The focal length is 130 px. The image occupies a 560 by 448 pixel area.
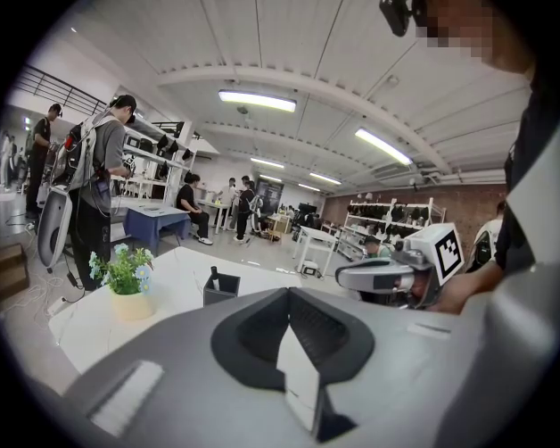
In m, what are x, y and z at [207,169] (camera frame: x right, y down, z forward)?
(-2.808, -2.115, 4.627)

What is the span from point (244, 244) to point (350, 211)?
3734 millimetres

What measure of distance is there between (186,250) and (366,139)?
2649mm

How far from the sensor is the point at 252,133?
3.150 meters

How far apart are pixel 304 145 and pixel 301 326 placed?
3.936 metres

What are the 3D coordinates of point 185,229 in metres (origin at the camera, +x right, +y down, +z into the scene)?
(-1.524, 0.095, 1.931)

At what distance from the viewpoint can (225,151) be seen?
176.84 inches

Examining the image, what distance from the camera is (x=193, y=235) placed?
8.901 feet

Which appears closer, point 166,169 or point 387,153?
point 166,169

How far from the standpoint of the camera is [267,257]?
275.4 centimetres

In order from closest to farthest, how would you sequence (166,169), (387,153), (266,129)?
(166,169) → (387,153) → (266,129)

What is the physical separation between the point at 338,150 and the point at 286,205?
2.456 m

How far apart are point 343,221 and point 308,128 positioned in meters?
3.361

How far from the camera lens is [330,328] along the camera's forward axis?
63 millimetres

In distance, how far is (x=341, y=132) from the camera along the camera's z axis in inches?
91.01

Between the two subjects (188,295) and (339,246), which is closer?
(188,295)

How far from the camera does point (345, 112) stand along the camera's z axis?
5.582ft

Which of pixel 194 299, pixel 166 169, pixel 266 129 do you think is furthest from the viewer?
pixel 266 129

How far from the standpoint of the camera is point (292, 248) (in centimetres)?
384.0

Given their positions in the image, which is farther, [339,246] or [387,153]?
[339,246]

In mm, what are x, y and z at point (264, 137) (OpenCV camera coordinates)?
(-420, -2286, 3199)

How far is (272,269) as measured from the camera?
229.2 centimetres

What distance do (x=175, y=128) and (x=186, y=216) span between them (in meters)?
6.153
